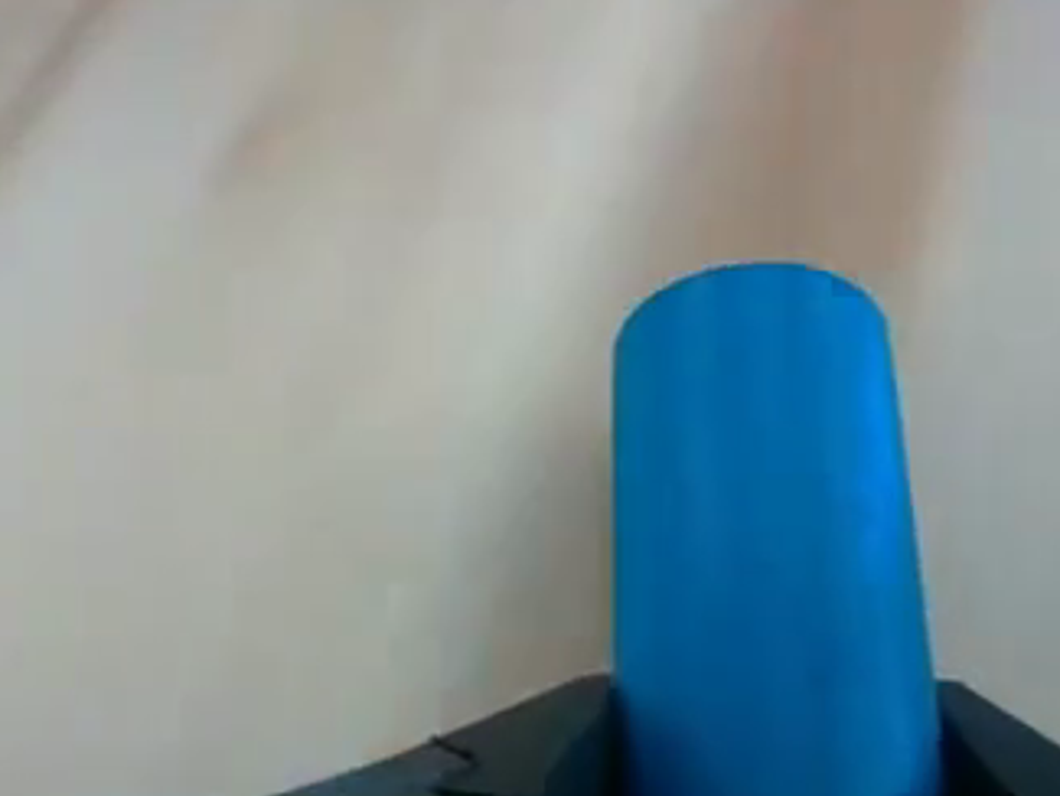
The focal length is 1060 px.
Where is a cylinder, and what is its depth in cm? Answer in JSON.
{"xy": [768, 598], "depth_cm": 8.8}
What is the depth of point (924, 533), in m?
0.118
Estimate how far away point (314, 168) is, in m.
0.124
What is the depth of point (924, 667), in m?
0.092
